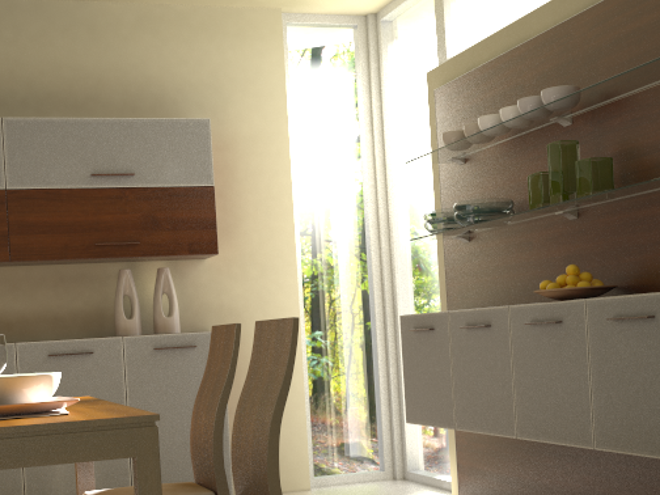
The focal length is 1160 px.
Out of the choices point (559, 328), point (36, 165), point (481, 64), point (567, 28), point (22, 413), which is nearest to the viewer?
point (22, 413)

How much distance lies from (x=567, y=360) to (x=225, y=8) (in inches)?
145

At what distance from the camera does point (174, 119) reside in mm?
6700

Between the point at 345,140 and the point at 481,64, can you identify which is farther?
the point at 345,140

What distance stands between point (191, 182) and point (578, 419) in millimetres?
3054

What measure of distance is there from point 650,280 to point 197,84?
3.48 metres

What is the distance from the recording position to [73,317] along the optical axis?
22.1ft

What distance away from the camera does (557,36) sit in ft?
17.0

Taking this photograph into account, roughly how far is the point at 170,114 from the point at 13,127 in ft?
3.31

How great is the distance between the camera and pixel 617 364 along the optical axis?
13.6 ft

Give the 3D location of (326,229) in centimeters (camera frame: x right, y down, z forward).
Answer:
(-2, -11, 742)

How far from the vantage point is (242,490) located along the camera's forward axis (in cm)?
344

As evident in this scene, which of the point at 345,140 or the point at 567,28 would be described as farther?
the point at 345,140

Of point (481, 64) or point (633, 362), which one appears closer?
point (633, 362)

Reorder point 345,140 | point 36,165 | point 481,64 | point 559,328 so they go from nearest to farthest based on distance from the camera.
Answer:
point 559,328 → point 481,64 → point 36,165 → point 345,140

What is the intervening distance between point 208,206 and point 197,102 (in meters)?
0.75

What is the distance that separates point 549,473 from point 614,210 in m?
1.33

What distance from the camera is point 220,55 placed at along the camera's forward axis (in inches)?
283

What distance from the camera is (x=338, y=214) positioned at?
7.46 metres

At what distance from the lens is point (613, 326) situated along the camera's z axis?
4168 mm

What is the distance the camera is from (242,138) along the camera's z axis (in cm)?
718

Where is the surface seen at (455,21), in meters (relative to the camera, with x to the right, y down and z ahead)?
(0.69, -1.24, 6.52)

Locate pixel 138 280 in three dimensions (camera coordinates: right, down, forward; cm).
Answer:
(-113, 20, 689)
